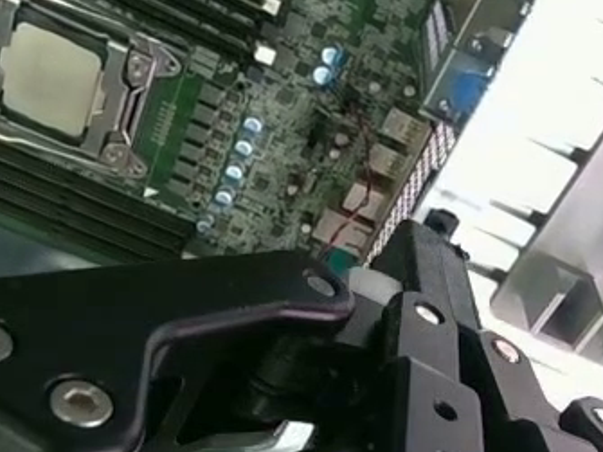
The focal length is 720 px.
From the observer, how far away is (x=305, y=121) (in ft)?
1.139

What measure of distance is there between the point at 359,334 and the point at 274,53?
0.724ft

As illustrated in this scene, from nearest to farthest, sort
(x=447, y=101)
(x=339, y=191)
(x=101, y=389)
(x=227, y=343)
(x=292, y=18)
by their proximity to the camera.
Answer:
(x=101, y=389)
(x=227, y=343)
(x=447, y=101)
(x=292, y=18)
(x=339, y=191)

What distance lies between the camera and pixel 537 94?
0.345 m

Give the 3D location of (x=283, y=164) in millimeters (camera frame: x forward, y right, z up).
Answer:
(359, -8, 29)

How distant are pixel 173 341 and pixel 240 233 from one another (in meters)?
0.287

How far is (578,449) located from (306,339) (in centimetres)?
4.4

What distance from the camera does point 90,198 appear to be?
0.378m

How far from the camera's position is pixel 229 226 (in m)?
0.377

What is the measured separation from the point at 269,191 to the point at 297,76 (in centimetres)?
6.0

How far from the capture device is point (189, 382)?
0.099 m

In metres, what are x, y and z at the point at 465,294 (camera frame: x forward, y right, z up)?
(0.142, 0.033, -0.014)

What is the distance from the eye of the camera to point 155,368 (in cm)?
9.0

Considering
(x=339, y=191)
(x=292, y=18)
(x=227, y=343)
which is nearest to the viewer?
(x=227, y=343)

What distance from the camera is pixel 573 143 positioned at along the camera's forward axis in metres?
0.353

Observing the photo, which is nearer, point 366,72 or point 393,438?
point 393,438

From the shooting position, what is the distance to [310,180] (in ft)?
1.176

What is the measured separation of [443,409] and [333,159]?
26.6 cm

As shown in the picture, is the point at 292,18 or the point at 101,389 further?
the point at 292,18

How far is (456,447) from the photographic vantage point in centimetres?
8.5

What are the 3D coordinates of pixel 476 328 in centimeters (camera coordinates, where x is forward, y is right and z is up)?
(12.9, 3.2, -1.9)

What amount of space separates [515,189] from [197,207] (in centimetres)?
16.5
